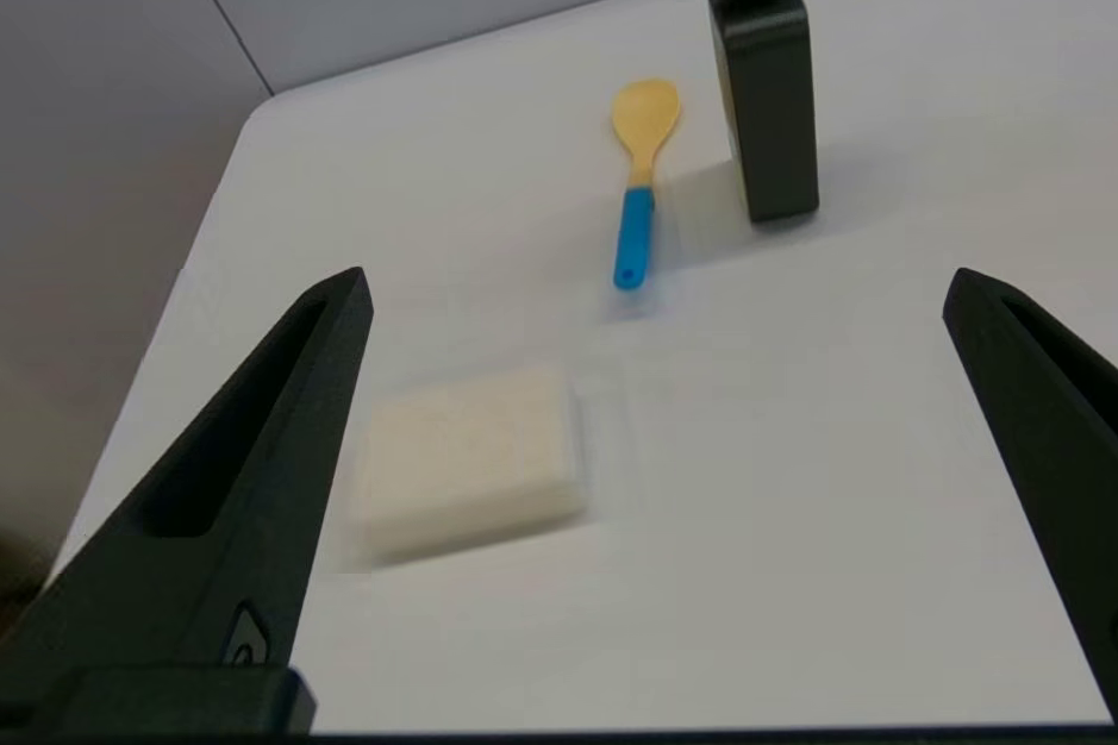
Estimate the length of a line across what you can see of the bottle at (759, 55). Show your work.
Actual span ≈ 3.7 cm
Edge pixels: (717, 61), (810, 48)
Apparent span = √((810 - 717)² + (61 - 48)²) = 94 px
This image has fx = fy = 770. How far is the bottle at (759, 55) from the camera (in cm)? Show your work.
Distance = focal length · actual span / apparent span = 770 · 3.7 / 94 = 30.3 cm
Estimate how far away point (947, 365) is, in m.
0.291
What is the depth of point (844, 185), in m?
0.376
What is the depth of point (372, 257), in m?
0.429
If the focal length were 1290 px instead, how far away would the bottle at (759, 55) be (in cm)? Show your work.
Distance = focal length · actual span / apparent span = 1290 · 3.7 / 94 = 50.8 cm
